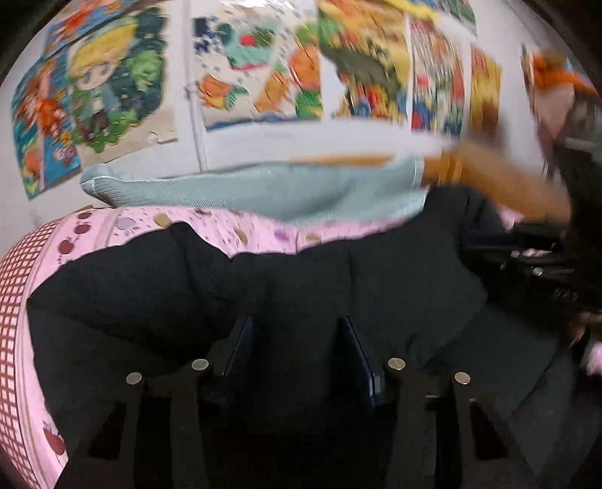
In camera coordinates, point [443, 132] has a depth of fifty-six centimetres.
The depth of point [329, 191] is forty-two centimetres.
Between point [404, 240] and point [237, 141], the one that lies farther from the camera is point [237, 141].
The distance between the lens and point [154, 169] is forty-one centimetres.
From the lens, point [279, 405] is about nine centimetres away.
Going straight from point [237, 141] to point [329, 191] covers twenty-three centimetres.
